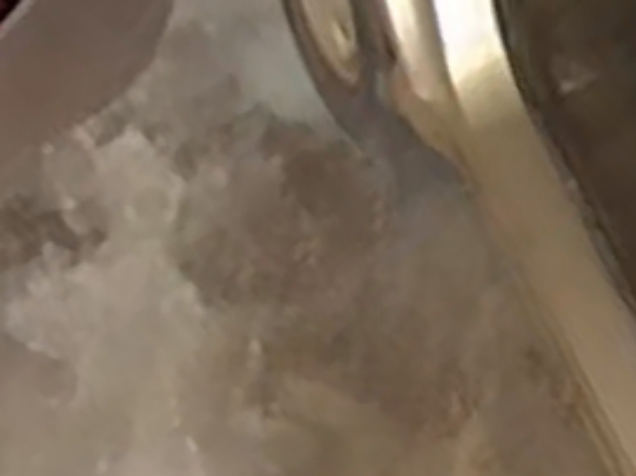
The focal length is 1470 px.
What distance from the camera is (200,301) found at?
1774mm

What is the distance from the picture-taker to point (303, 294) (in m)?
1.886

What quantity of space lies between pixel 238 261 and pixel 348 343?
0.583ft

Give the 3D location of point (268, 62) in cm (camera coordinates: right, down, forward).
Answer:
(-6.4, -23.4, 199.4)

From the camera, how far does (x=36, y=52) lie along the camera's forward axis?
1189 millimetres

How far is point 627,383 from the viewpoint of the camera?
154.5cm

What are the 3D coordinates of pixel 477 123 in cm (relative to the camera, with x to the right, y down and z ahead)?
(15.6, -11.2, 143.2)

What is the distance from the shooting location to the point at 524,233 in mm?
1530

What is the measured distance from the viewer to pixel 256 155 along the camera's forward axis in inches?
74.51

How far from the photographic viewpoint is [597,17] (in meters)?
1.361

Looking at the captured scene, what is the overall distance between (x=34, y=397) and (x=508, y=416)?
1.834 feet

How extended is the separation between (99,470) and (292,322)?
340 mm

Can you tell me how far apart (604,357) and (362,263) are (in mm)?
402

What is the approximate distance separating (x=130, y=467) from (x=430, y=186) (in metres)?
0.493

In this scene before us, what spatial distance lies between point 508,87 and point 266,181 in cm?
55.9

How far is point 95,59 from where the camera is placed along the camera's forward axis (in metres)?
1.233

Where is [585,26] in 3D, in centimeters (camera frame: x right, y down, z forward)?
(24.9, -19.7, 136.3)

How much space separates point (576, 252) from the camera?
1.540 meters
